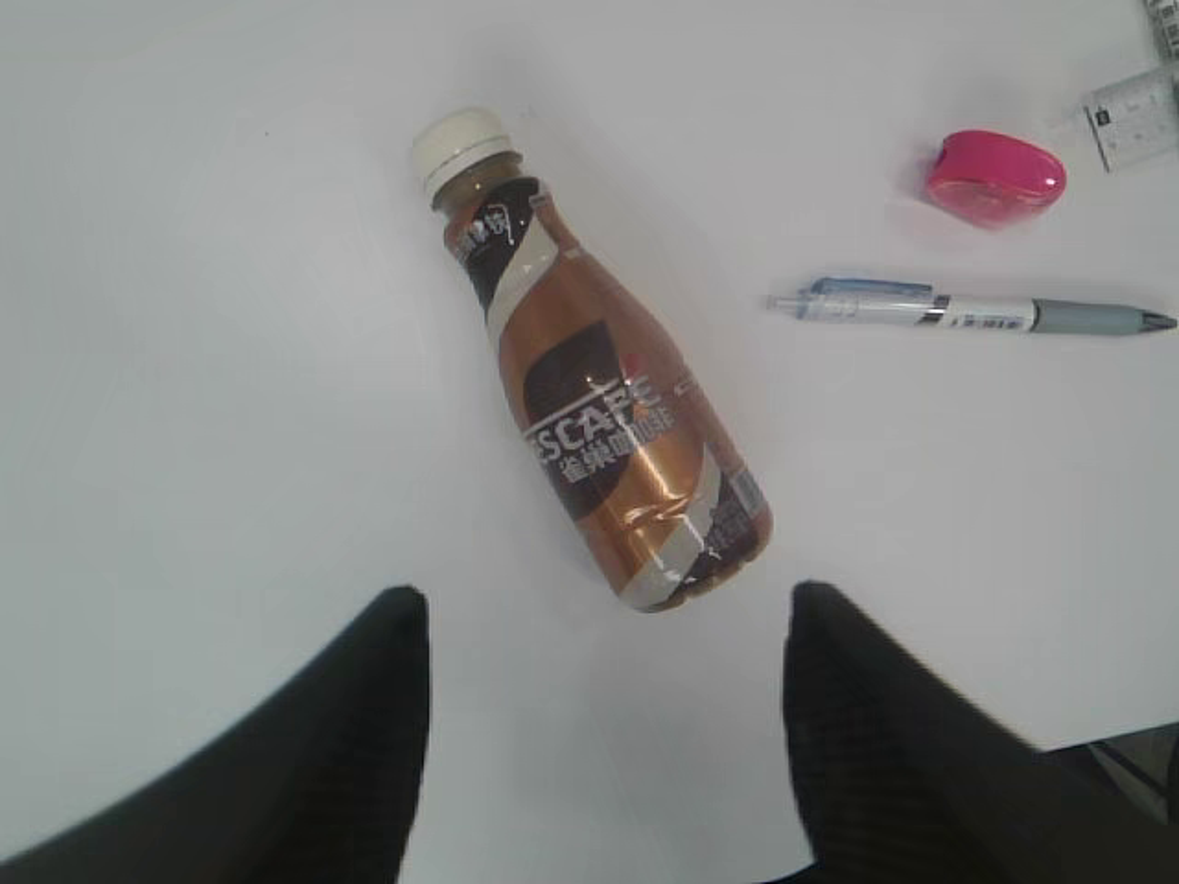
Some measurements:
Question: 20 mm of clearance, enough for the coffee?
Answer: no

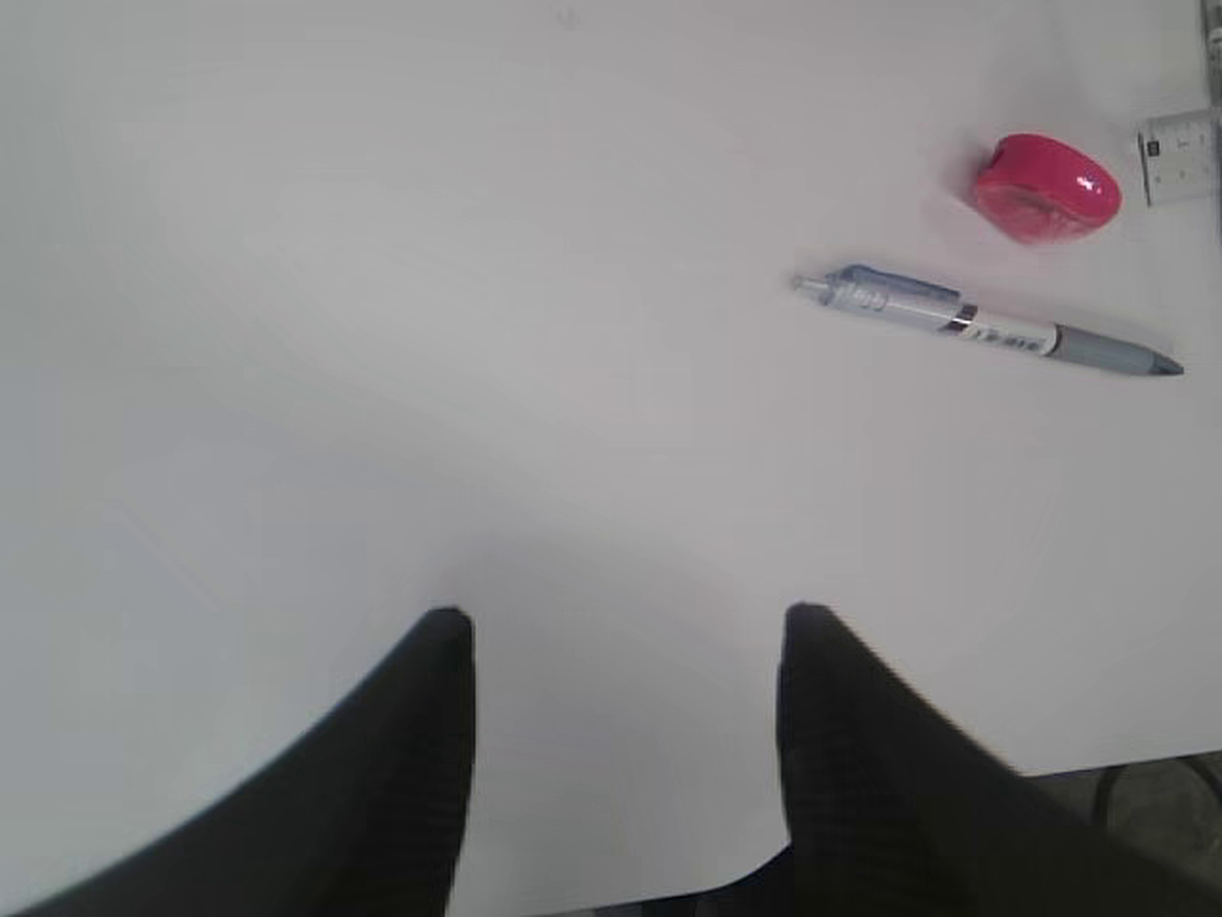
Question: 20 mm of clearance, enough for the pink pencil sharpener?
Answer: no

